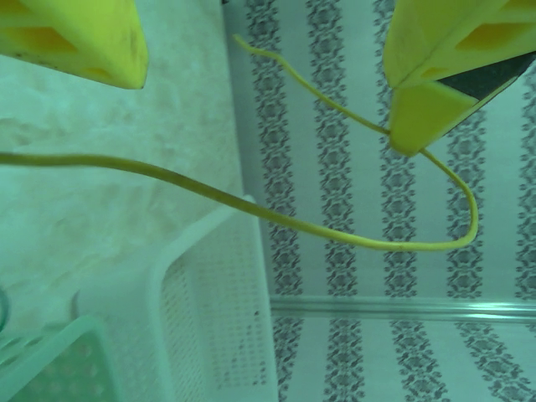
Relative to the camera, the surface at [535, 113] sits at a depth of 63 centimetres.
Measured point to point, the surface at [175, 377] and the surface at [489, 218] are 67 centimetres apart.
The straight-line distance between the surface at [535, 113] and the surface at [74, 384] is 82 centimetres.
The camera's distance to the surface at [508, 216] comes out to 68 centimetres.
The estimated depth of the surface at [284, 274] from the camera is 83 centimetres.
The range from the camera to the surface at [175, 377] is 41 centimetres.
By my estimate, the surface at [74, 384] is 22 centimetres from the camera.
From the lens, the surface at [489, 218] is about 69 centimetres away.
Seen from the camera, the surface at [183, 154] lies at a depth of 48 centimetres.
